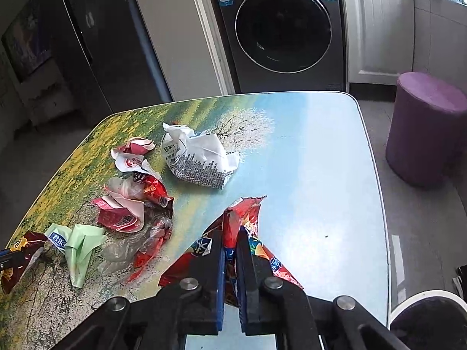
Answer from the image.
Seen from the camera, of the purple stool at (x=427, y=126) and the washing machine at (x=282, y=27) the further one is the washing machine.
From the look of it, the white printed bag at (x=200, y=160) is 27 cm from the camera.
Measured across, the white printed bag at (x=200, y=160) comes to 6 cm.
